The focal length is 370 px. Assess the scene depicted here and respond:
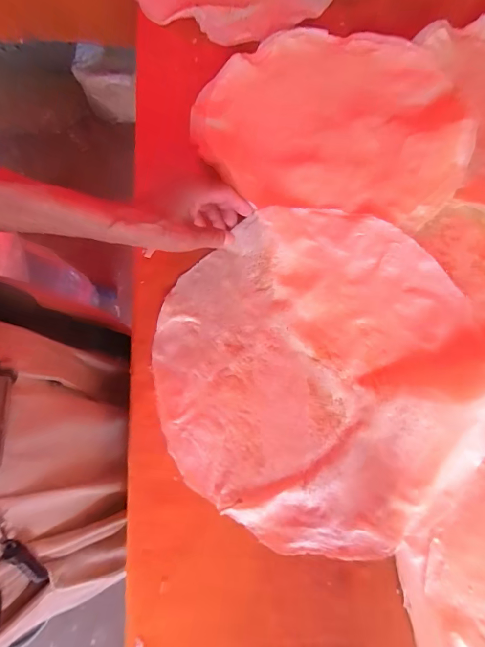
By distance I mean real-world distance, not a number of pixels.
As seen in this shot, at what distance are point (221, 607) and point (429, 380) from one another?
28.6 cm

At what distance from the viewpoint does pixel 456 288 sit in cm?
39.2

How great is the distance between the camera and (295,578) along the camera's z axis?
364 mm

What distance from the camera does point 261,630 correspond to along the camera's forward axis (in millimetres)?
360

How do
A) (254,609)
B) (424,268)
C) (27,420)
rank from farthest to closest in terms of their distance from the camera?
(424,268), (254,609), (27,420)

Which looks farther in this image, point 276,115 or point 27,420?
point 276,115

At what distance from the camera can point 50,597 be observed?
0.386 meters

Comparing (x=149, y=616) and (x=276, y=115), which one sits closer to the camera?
(x=149, y=616)

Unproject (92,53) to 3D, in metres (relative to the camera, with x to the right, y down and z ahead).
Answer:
(-0.585, -1.057, 1.378)

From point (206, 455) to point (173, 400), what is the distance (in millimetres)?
65

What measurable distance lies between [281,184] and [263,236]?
0.080m

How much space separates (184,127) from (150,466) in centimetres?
44.5

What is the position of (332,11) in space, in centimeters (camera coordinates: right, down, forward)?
(15.3, -53.8, 56.1)

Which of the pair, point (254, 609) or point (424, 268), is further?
point (424, 268)

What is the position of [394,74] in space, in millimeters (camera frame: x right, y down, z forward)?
(228, -374, 491)

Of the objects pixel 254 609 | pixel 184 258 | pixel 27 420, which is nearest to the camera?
pixel 27 420

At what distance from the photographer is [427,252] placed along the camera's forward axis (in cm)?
40.2

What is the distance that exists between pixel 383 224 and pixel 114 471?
1.368 feet

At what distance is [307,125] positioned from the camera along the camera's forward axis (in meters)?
0.471

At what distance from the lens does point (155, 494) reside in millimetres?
399

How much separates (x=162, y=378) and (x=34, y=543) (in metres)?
0.166

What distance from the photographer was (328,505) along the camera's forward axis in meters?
0.369

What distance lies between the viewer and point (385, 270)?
1.343 ft
